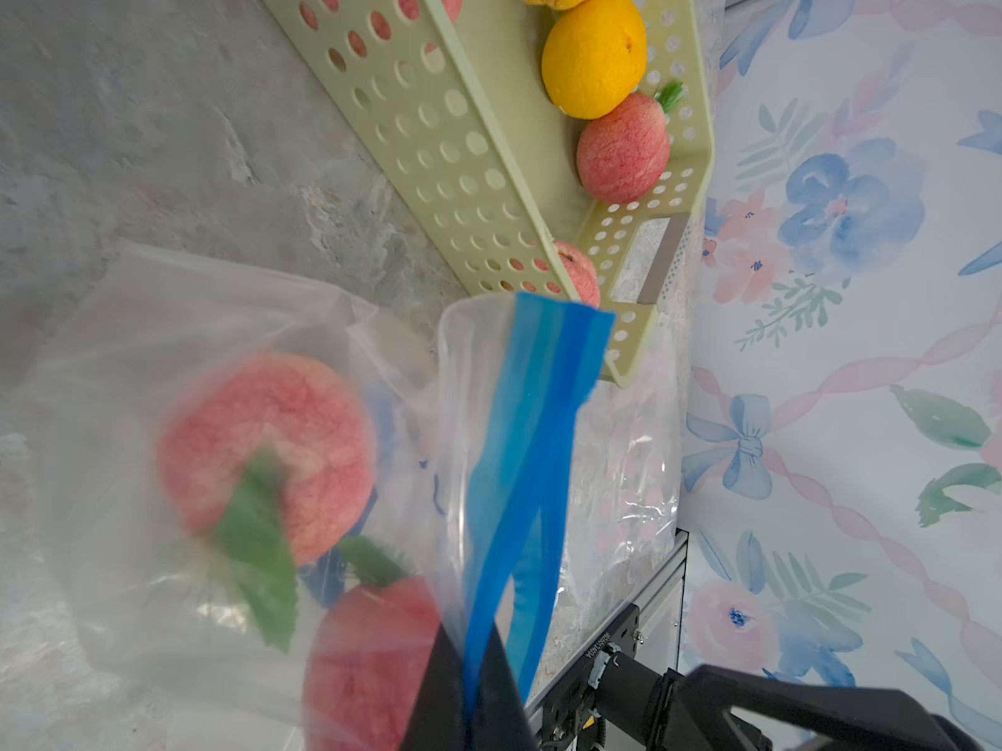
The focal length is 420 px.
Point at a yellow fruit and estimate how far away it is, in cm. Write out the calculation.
Position in the image: (592, 61)
Endpoints: (542, 59), (646, 59)
Span in the image = 646 − 542 = 104 px
Physical span ≈ 6.5 cm
Distance = focal length × physical span ÷ span in the image = 420 × 6.5 ÷ 104 = 26.2 cm
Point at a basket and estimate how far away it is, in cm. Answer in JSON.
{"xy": [438, 92], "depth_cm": 15.3}
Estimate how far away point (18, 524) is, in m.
0.132
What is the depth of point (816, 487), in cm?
55.4
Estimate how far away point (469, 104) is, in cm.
15.0
